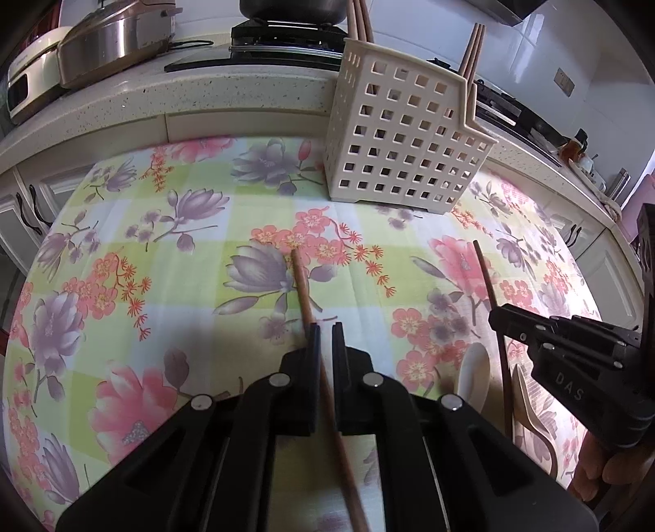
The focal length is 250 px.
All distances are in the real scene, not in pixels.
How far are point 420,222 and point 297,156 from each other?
0.509ft

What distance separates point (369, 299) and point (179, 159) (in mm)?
260

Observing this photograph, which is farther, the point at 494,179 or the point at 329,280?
the point at 494,179

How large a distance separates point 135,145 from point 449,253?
40.6 cm

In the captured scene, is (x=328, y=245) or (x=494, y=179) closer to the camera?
(x=328, y=245)

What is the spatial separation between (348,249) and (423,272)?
6.8cm

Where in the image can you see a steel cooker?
[111, 36]

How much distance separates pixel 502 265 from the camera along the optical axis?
0.235 meters

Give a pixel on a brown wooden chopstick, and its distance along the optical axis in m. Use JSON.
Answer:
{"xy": [301, 282], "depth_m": 0.175}

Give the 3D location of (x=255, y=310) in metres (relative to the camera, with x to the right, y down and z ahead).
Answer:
(-0.046, 0.027, 0.158)

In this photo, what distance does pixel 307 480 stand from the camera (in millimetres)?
102

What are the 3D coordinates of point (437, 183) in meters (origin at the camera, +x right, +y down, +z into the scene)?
(0.109, -0.084, 0.219)

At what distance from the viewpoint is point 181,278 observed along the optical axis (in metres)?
0.160

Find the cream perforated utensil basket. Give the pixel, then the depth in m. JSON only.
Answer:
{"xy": [403, 143], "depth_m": 0.183}

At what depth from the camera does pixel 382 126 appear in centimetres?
16.9

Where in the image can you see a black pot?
(287, 8)

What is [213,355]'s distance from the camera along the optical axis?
0.135 m

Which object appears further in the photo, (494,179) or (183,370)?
(494,179)

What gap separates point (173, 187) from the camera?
0.212 meters

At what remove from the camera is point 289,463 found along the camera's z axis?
10.6cm

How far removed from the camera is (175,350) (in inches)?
5.13
